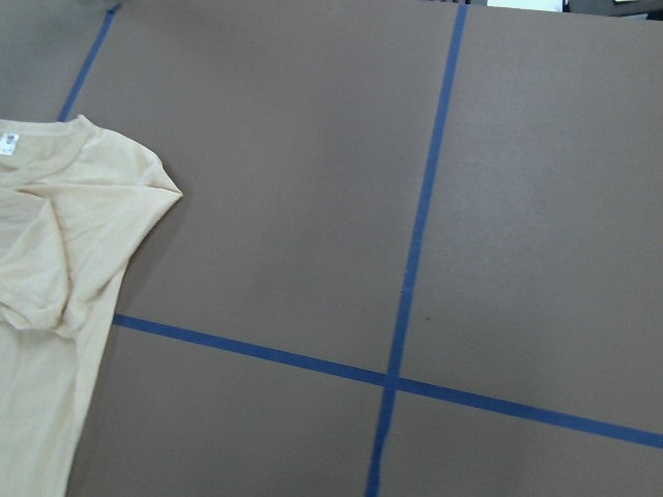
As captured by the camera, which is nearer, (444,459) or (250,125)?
(444,459)

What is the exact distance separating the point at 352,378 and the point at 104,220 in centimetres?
28.1

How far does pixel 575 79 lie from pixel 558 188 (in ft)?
0.402

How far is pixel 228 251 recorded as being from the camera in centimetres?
44.4

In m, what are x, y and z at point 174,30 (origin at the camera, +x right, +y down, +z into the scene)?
(-0.181, -0.248, 0.548)

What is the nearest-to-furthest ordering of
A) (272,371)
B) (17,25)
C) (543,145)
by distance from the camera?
(272,371), (543,145), (17,25)

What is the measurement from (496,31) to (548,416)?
1.236 feet

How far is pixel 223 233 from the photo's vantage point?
1.482ft

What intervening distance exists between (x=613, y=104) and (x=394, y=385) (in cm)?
33.4

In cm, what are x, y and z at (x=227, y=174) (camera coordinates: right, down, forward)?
(-10.4, -7.2, 47.3)

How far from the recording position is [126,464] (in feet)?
1.274

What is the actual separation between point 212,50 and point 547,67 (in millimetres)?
353

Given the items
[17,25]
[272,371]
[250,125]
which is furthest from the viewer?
[17,25]

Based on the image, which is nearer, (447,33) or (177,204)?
(177,204)

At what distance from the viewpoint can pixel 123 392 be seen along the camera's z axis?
409mm

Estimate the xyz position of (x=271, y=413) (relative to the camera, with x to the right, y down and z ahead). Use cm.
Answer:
(-4.9, 13.5, 38.9)

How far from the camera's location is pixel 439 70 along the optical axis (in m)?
0.487

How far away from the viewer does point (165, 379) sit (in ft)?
1.342

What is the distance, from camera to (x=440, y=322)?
0.399m

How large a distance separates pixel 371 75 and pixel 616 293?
0.307 metres

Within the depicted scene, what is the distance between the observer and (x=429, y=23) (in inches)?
20.08

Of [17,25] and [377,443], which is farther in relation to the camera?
[17,25]

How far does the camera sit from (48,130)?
0.519 meters
